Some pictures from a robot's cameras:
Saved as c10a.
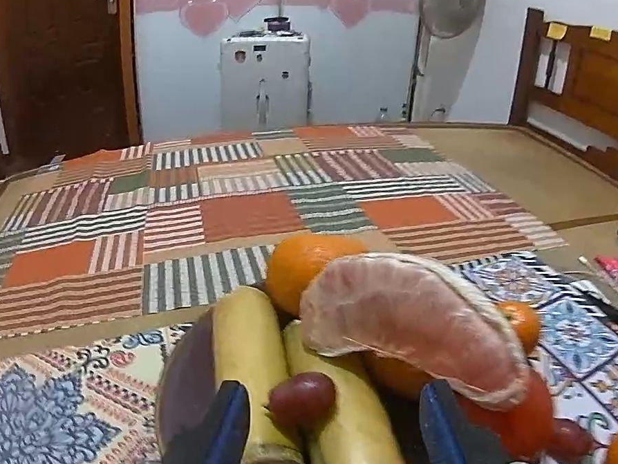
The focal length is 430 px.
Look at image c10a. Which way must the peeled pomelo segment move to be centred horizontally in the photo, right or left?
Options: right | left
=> left
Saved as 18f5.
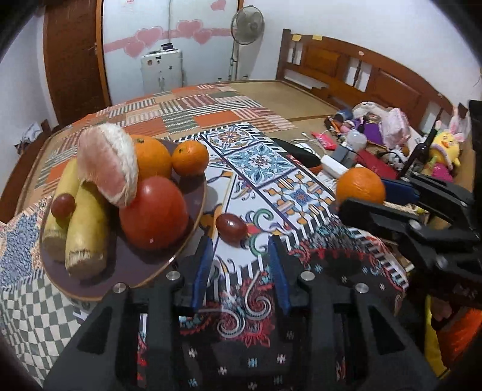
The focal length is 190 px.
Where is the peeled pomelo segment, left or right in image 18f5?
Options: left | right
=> left
